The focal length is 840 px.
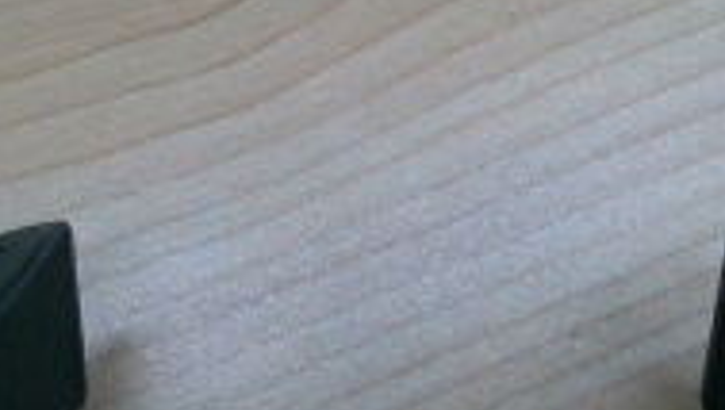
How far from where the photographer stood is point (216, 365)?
103mm

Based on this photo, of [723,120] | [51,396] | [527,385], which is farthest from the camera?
[723,120]

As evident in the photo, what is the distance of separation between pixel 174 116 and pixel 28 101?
0.022 meters

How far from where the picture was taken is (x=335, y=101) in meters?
0.124

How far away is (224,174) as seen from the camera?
11.7 centimetres

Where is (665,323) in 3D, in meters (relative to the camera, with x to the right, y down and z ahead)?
(0.039, 0.015, 0.109)

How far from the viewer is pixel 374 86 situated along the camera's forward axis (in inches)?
4.95

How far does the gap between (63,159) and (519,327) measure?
0.220 feet

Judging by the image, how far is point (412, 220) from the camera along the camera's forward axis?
11.5cm

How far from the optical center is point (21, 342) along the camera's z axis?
0.073 m

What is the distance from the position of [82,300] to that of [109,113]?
0.030m

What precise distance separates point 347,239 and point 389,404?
0.91 inches

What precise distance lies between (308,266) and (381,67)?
0.035m

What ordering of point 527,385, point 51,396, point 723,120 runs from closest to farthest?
1. point 51,396
2. point 527,385
3. point 723,120

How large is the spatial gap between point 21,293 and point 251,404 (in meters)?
0.036

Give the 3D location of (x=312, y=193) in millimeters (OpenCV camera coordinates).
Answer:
(-7, -2, 116)

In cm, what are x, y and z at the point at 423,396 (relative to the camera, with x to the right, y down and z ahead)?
(0.7, 2.4, 10.2)

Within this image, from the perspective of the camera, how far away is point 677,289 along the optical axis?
112 mm

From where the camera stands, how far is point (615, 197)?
0.118 m

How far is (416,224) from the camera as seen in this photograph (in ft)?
0.375

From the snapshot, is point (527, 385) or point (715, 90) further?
point (715, 90)

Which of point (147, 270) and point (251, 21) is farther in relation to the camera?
point (251, 21)

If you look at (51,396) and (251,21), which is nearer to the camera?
(51,396)
